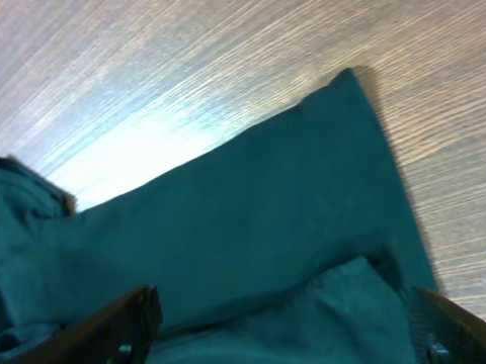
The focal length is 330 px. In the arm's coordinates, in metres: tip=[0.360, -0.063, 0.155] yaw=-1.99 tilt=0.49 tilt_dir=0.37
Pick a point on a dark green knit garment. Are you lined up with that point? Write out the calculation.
Dark green knit garment: at (269, 213)
Where the gripper would land: (362, 208)
Offset right in the picture ≈ -0.078 m
Offset up in the picture ≈ -0.010 m
Picture right, in the arm's axes = (cos(yaw), sin(yaw)) = (cos(-1.99), sin(-1.99)) = (-0.407, -0.913)
Picture up, in the arm's axes = (-sin(yaw), cos(yaw)) = (0.913, -0.407)
Move = offset right × picture right + offset up × picture up = -0.078 × (-0.407, -0.913) + (-0.010) × (0.913, -0.407) = (0.023, 0.075) m
Target = tip + move = (0.360, -0.063) + (0.023, 0.075) = (0.383, 0.012) m
Distance to move = √(0.023² + 0.075²) = 0.078 m
Lined up (within 0.02 m)? 0.078 ≥ 0.02, so no
